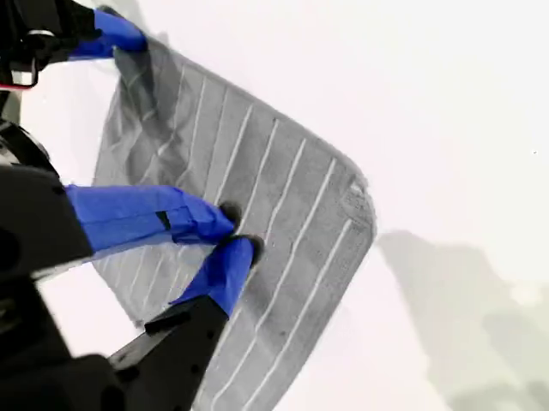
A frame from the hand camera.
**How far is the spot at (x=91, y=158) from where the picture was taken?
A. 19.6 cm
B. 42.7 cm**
B

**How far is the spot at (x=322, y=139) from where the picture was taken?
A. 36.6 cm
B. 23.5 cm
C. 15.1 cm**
B

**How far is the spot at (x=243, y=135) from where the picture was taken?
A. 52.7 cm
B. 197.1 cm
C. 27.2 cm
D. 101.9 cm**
C

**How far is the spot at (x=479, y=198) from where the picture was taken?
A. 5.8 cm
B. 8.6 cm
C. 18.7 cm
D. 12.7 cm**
C

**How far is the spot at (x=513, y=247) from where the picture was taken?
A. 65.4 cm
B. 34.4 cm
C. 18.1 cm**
C

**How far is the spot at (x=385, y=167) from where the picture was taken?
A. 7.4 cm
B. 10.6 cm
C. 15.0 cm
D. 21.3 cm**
D

